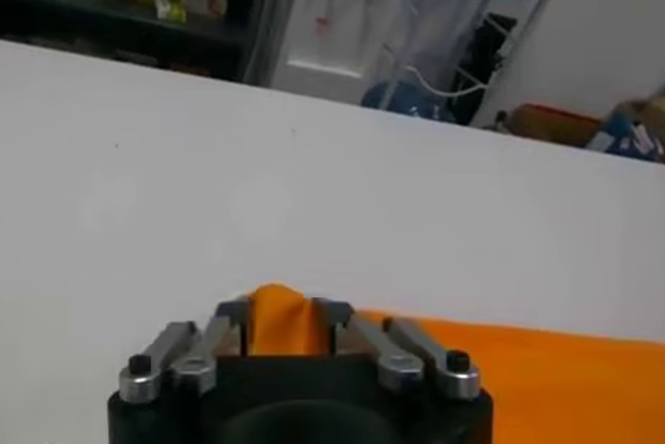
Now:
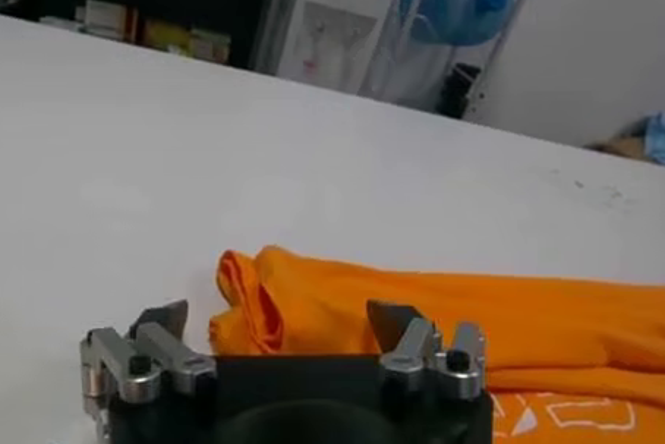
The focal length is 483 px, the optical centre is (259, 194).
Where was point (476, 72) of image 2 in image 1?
[512, 24]
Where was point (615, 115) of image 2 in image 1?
[660, 69]
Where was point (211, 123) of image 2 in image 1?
[229, 234]
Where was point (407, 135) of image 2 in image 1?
[519, 198]
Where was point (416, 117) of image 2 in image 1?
[515, 152]
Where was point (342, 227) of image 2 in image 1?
out of view
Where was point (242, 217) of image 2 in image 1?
out of view
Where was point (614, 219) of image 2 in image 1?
out of view
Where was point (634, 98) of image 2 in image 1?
out of view
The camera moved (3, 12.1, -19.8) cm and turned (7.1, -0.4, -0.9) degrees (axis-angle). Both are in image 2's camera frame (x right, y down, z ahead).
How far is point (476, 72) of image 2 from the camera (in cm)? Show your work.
In image 1: (512, 24)
Lens distortion: small
Without the rotation = (512, 24) rotated by (-7.1, 0.4, 0.9) degrees = (510, 92)
Parallax in x = 510 - 476 = 34 px
Pixels from centre = 510 - 259 = 251 px
Depth = (focal length * move right - pixels from centre * move ahead) / parallax = (483 * 3 - 251 * (-19.8)) / 34 = (1449 - (-4969.8)) / 34 = 6418.8 / 34 = 188.8 cm
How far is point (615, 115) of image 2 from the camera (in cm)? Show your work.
In image 1: (660, 69)
Lens distortion: small
Without the rotation = (660, 69) rotated by (-7.1, 0.4, 0.9) degrees = (658, 137)
Parallax in x = 658 - 615 = 43 px
Pixels from centre = 658 - 259 = 399 px
Depth = (focal length * move right - pixels from centre * move ahead) / parallax = (483 * 3 - 399 * (-19.8)) / 43 = (1449 - (-7900.2)) / 43 = 9349.2 / 43 = 217.4 cm
